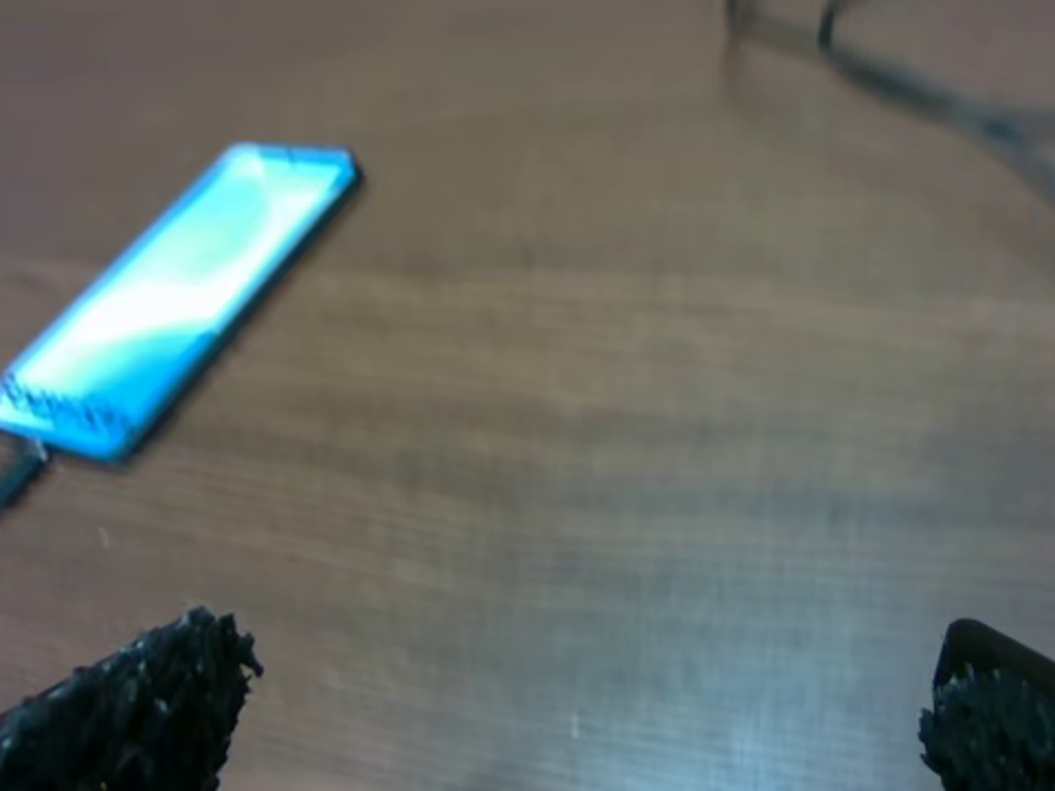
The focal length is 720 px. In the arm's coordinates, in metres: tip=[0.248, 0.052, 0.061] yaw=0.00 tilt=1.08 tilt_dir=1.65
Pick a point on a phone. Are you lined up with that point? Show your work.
Phone: at (84, 392)
Going straight down, the gripper lands at: (644, 760)
Error right in the picture ≈ -0.191 m
Error up in the picture ≈ 0.116 m
Picture right, in the arm's axes = (cos(yaw), sin(yaw)) = (cos(0.00), sin(0.00)) = (1.000, 0.000)
Picture up, in the arm's axes = (-sin(yaw), cos(yaw)) = (0.000, 1.000)
Move = error right × picture right + error up × picture up = -0.191 × (1.000, 0.000) + 0.116 × (0.000, 1.000) = (-0.191, 0.116) m
Goal = tip + move = (0.248, 0.052) + (-0.191, 0.116) = (0.057, 0.168) m
Distance to move = √((-0.191)² + 0.116²) = 0.223 m
Lined up (within 0.02 m)? 0.223 ≥ 0.02, so no
